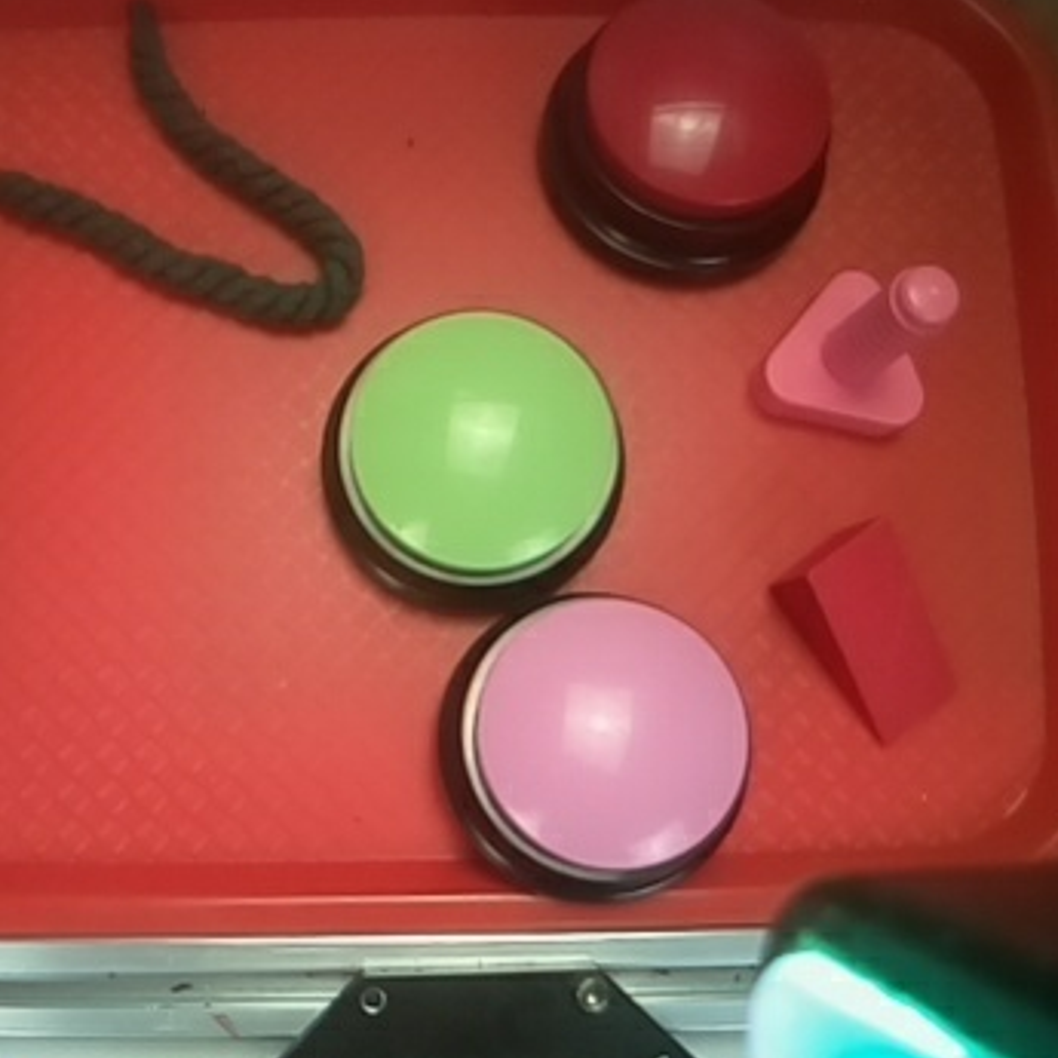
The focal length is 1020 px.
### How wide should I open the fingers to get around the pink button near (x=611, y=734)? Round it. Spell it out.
eight centimetres

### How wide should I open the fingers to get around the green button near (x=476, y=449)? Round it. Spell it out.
eight centimetres

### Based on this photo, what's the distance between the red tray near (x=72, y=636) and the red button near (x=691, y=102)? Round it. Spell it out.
twenty-four centimetres

